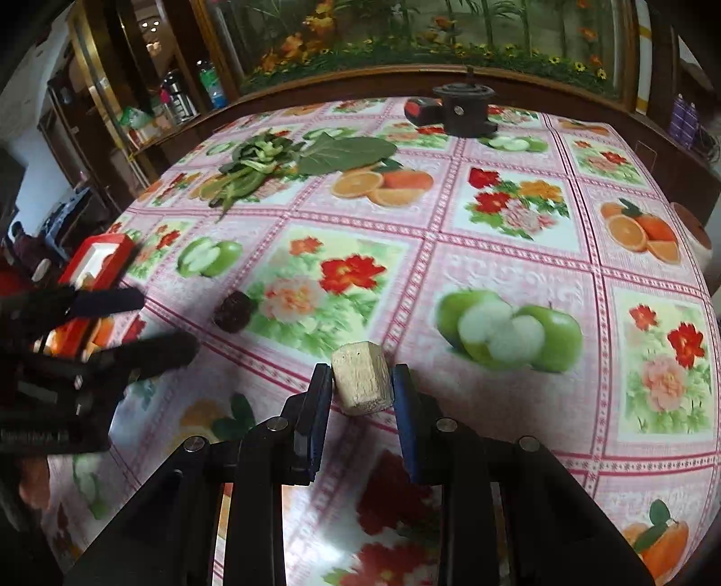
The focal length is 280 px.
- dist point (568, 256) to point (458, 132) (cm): 20.5
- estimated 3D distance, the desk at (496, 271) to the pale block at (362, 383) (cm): 10.7
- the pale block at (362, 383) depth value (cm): 10.9
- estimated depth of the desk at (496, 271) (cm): 15.4
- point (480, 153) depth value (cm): 24.0
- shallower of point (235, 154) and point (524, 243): point (524, 243)
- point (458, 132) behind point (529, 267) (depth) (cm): 11.5
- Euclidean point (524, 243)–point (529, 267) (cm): 2.2
